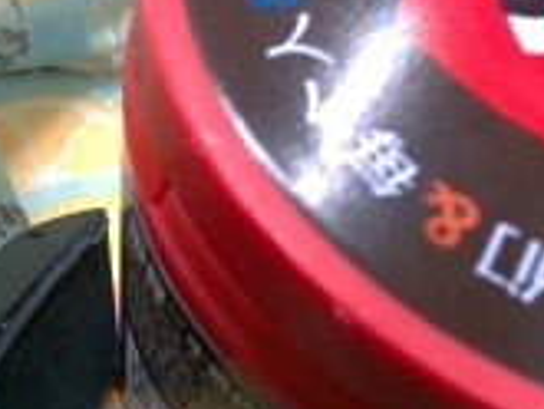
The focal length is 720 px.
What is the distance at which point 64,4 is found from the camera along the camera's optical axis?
4.64 inches

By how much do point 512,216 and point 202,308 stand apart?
1.8 cm

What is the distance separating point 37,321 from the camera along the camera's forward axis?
7.1 centimetres

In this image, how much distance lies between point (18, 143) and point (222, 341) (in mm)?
82

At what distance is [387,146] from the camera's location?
38 mm

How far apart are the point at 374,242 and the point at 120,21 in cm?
9.6

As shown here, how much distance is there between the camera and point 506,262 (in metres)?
0.036

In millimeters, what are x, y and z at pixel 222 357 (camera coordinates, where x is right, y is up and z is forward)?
(-3, -9, 43)

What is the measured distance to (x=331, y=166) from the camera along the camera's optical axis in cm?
3.7

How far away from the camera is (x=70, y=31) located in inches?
4.70

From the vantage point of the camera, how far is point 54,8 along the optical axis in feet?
0.386

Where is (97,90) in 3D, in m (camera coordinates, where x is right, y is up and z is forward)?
(-0.029, 0.019, 0.121)

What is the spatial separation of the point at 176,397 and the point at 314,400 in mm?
20

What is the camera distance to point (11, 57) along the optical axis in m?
0.117

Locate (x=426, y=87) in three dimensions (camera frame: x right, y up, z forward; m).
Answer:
(0.009, 0.007, 0.040)

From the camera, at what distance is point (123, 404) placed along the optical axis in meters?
0.092
